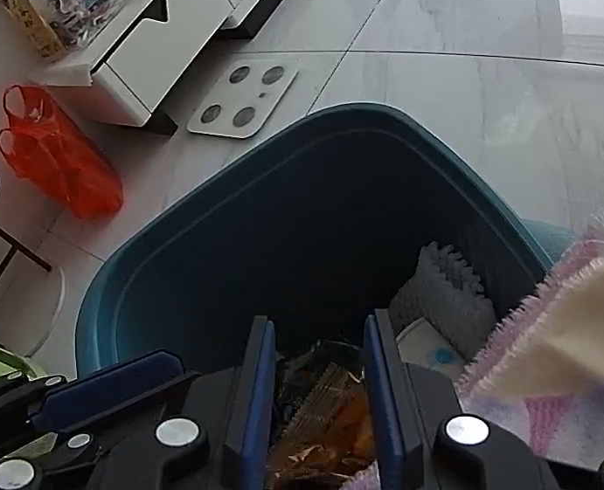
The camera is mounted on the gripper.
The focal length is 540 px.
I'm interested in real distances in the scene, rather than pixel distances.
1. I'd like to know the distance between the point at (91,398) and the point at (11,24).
Straight-line distance, the point at (91,398) to the point at (11,24): 1.57 m.
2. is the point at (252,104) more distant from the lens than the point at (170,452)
yep
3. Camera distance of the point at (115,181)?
Looking through the camera, the point at (115,181) is about 1.49 m away.
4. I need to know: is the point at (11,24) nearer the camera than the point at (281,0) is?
yep
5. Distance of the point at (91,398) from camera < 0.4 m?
yep
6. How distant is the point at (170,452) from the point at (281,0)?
The actual distance between the point at (281,0) and the point at (170,452) is close to 1.84 m.
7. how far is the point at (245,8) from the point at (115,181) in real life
Measured point to point, the point at (115,181) and the point at (245,8) are 0.68 m apart.
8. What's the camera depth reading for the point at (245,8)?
Measured from the camera, the point at (245,8) is 1.59 m away.
